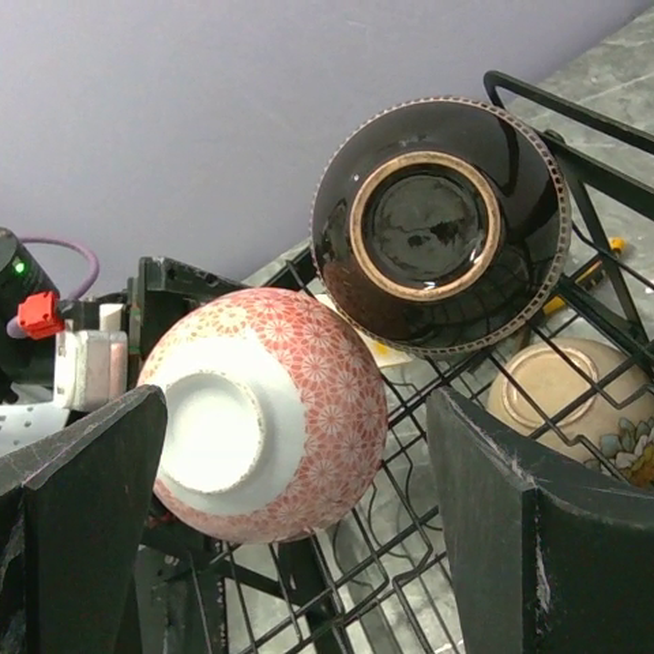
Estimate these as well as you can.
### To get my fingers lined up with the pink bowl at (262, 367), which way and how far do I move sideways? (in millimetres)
16 mm left.

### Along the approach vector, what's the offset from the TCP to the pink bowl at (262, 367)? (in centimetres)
5.2 cm.

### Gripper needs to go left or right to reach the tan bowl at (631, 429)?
Right.

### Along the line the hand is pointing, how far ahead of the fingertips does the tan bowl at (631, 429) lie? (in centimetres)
9.0 cm.

